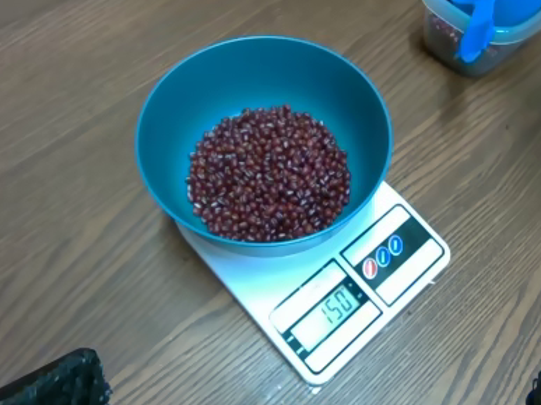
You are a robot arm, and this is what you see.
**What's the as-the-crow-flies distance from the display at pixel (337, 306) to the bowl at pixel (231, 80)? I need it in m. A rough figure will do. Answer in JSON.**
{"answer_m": 0.19}

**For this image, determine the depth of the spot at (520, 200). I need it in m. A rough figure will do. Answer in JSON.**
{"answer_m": 0.38}

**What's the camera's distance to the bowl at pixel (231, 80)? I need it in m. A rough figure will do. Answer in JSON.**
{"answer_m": 0.36}

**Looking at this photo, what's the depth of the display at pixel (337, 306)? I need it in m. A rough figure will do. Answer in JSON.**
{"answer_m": 0.33}

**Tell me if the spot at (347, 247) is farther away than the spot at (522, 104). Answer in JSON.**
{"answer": false}

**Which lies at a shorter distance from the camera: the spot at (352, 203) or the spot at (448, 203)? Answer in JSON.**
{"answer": "spot at (352, 203)"}

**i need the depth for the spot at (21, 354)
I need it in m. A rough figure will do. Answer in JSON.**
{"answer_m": 0.35}

